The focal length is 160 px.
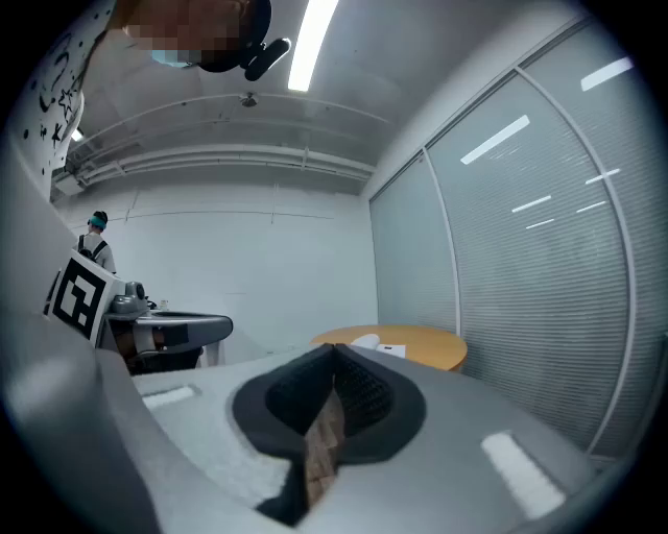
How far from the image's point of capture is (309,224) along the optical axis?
7.247 ft

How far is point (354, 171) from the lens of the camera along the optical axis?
2164 mm

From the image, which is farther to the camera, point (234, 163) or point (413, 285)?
point (234, 163)

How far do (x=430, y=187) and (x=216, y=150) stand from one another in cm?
243.1

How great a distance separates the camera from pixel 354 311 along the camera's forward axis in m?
2.118

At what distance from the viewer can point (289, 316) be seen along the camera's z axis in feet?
6.192

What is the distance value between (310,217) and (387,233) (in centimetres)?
112.0

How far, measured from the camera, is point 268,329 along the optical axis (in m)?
1.785

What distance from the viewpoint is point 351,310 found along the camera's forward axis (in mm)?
2110

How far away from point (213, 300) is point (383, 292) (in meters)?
2.110

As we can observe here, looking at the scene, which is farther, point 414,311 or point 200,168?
point 200,168

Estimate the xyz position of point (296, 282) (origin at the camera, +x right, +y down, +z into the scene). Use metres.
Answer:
(-0.499, 0.200, 1.993)

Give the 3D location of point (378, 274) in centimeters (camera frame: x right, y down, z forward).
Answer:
(56.4, 10.8, 203.7)

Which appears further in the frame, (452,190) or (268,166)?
(268,166)

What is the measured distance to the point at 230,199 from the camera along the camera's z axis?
1.893 m

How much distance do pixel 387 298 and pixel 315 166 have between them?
200.3cm

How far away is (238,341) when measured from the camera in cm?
163.3
